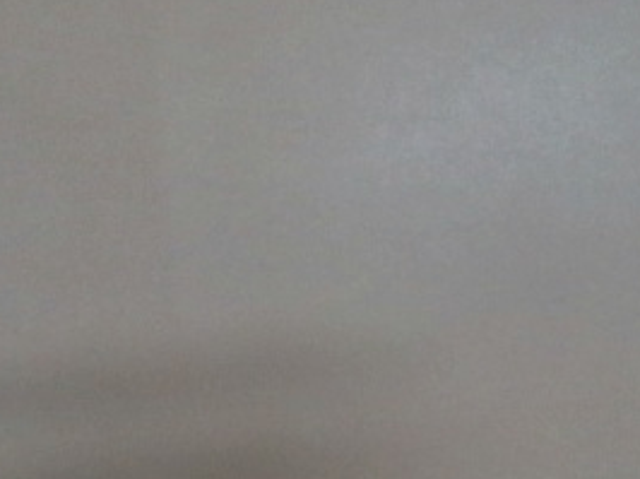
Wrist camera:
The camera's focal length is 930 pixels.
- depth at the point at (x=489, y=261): 23.5 inches
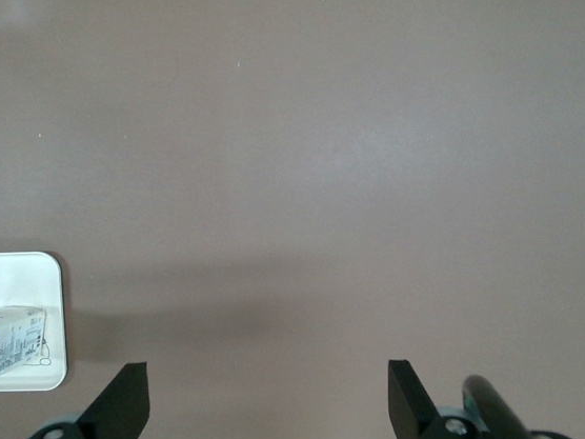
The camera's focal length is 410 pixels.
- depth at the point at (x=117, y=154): 24.5 inches
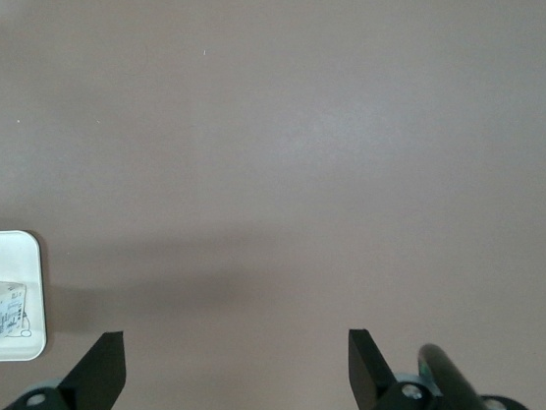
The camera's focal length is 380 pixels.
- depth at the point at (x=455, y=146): 23.6 inches
